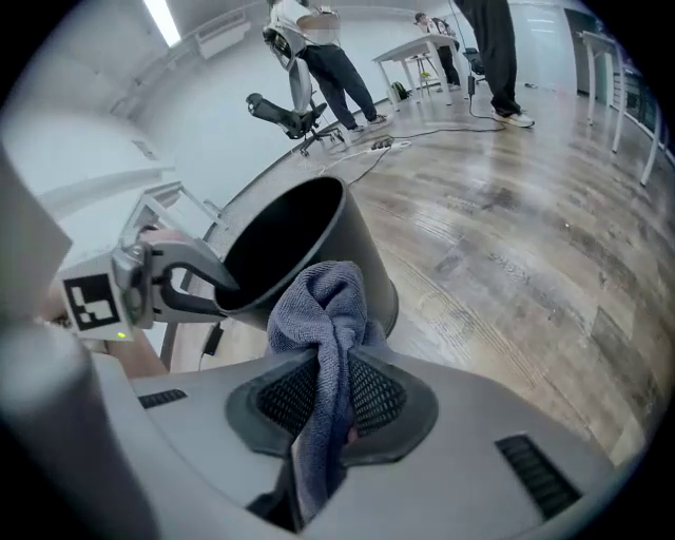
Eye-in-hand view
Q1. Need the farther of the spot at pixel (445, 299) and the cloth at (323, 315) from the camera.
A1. The spot at pixel (445, 299)

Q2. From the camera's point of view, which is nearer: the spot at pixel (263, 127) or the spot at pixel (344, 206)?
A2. The spot at pixel (344, 206)

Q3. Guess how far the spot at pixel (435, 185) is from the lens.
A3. 45.2 cm

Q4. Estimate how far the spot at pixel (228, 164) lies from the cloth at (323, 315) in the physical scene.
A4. 368.5 cm

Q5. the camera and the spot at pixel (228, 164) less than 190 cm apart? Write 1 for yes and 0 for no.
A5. 0

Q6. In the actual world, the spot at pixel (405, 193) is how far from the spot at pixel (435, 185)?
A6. 10.6 cm

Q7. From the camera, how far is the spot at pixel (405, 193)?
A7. 49.5 cm

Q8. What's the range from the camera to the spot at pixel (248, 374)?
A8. 6.1 cm

